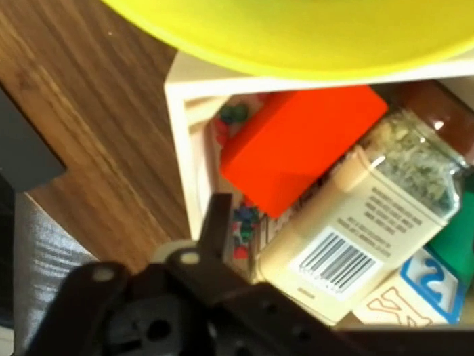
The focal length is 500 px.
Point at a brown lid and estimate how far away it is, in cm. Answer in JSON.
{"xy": [431, 102], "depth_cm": 17.3}
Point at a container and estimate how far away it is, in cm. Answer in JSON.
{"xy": [386, 203], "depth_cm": 17.8}
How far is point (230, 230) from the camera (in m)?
0.137
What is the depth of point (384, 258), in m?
0.187
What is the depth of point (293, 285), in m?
0.193
